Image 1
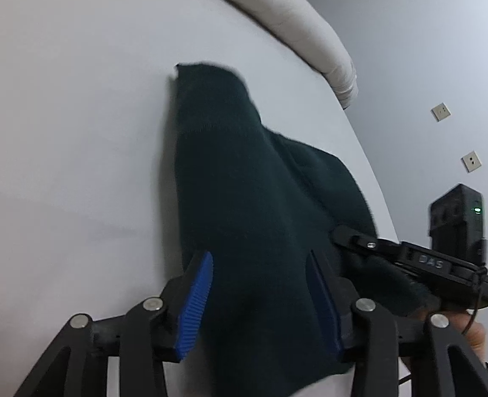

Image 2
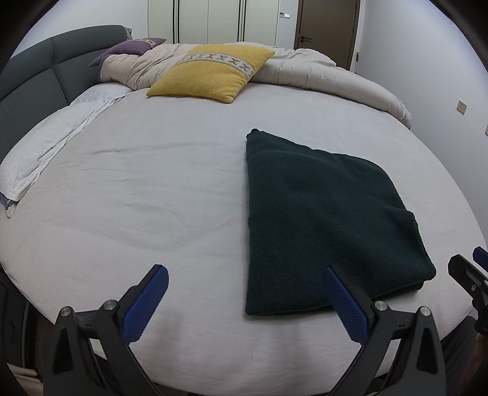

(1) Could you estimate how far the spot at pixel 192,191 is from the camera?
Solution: The picture puts the spot at pixel 192,191 at a depth of 26.0 centimeters.
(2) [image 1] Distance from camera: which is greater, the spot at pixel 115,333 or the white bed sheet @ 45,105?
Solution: For the spot at pixel 115,333 versus the white bed sheet @ 45,105, the deeper object is the white bed sheet @ 45,105.
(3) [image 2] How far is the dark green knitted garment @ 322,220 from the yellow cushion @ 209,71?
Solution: The segment joining the dark green knitted garment @ 322,220 and the yellow cushion @ 209,71 has a length of 64.9 centimeters.
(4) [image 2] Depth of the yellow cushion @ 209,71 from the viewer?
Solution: Measured from the camera, the yellow cushion @ 209,71 is 53.2 centimeters away.
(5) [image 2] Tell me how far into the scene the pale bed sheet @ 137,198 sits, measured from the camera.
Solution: The camera is separated from the pale bed sheet @ 137,198 by 24.8 centimeters.
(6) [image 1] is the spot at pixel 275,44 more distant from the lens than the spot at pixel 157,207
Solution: yes
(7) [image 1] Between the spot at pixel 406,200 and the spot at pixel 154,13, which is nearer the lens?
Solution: Of the spot at pixel 154,13 and the spot at pixel 406,200, the shallower in depth is the spot at pixel 154,13.
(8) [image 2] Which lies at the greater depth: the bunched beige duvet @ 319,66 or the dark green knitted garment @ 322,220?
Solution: Of the bunched beige duvet @ 319,66 and the dark green knitted garment @ 322,220, the one with the larger depth is the bunched beige duvet.
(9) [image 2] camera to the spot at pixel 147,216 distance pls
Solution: Along the camera's viewing axis, the spot at pixel 147,216 is 22.7 centimeters out.
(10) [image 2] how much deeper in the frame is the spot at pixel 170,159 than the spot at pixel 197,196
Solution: The additional distance from the camera to the spot at pixel 170,159, beyond the spot at pixel 197,196, is 6.1 centimeters.
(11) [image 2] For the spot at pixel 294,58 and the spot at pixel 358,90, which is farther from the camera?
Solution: Out of the spot at pixel 294,58 and the spot at pixel 358,90, the one further from the camera is the spot at pixel 294,58.
